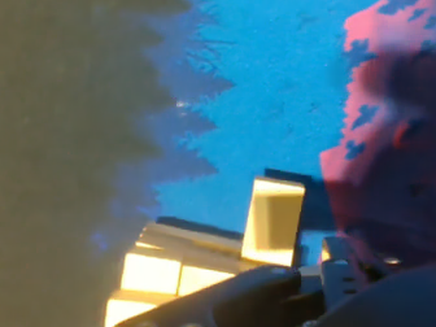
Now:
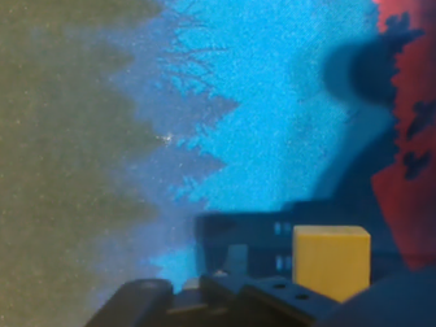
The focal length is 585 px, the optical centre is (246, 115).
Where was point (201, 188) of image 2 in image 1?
[197, 141]
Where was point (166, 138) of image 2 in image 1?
[178, 101]
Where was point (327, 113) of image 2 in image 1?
[296, 102]
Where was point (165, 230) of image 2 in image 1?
[166, 166]
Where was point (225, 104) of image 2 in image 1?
[224, 83]
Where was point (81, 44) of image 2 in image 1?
[128, 23]
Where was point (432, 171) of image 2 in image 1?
[365, 157]
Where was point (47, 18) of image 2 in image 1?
[107, 0]
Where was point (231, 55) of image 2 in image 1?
[235, 48]
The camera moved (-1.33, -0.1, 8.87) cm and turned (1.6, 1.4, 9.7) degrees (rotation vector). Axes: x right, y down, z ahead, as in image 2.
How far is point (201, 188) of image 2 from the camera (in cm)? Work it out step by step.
Same point in image 1: (197, 141)
Lens distortion: small
Without the rotation = (197, 141) rotated by (-1.6, -1.4, -9.7) degrees = (189, 167)
Shift in y = 167 − 188 = -21 px
Pixels from centre = 167 − 115 = 52 px
Depth = (focal length × move down − pixels from centre × move ahead) ÷ shift = (585 × (-0.1) − 52 × 8.87) ÷ (-21) = (-58.5 − 461.24) ÷ (-21) = -519.74 ÷ (-21) = 24.7 cm
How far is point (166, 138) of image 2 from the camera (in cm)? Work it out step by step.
Same point in image 1: (178, 101)
Lens distortion: small
Without the rotation = (178, 101) rotated by (-1.6, -1.4, -9.7) degrees = (164, 130)
Shift in y = 130 − 138 = -8 px, too small to triangulate
Estimated depth ≈ 23.9 cm
